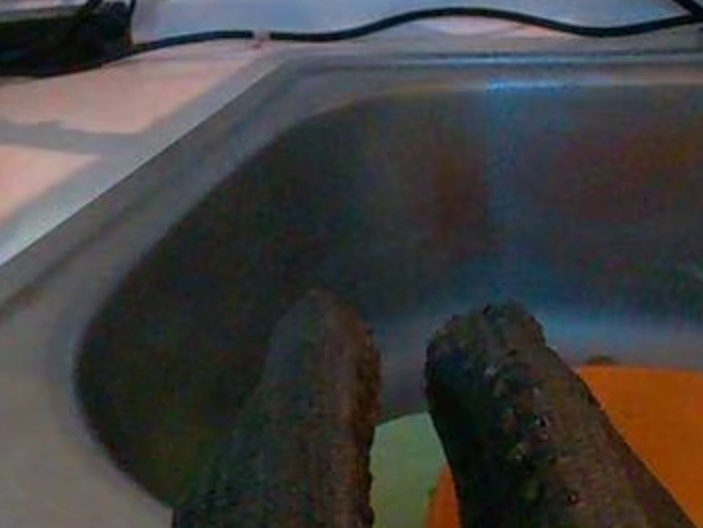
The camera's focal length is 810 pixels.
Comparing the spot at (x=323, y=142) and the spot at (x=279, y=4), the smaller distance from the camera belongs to the spot at (x=323, y=142).
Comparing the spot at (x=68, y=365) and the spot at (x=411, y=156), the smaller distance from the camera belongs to the spot at (x=68, y=365).
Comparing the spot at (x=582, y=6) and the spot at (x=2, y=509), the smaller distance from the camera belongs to the spot at (x=2, y=509).
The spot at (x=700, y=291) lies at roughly 468 mm from the camera.
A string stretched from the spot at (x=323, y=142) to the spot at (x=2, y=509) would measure 295 mm.
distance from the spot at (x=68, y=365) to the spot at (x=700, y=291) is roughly 377 mm
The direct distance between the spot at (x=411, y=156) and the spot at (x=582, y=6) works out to 155 mm.
